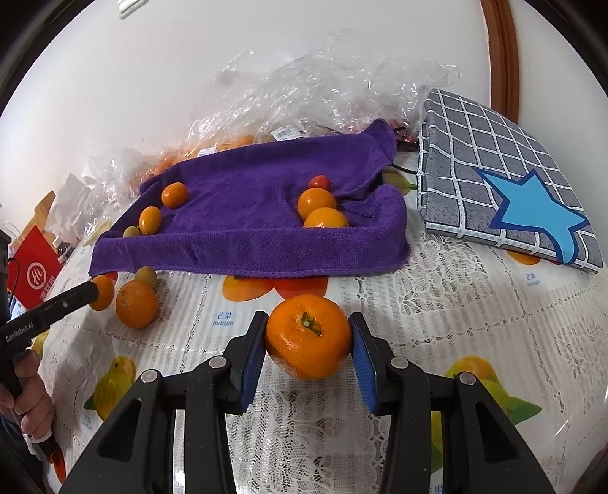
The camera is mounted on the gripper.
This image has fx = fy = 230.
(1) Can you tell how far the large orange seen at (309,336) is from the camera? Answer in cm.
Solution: 9.6 cm
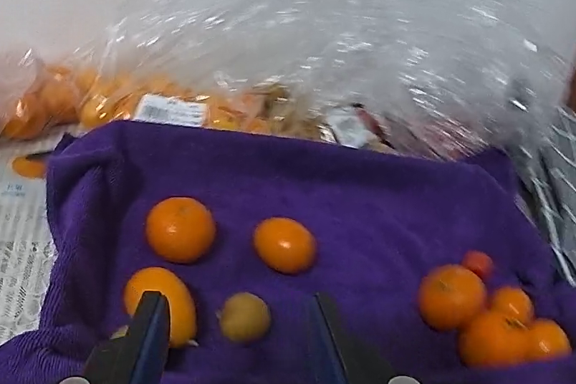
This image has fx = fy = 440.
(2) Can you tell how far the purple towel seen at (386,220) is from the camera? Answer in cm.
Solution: 32.5 cm
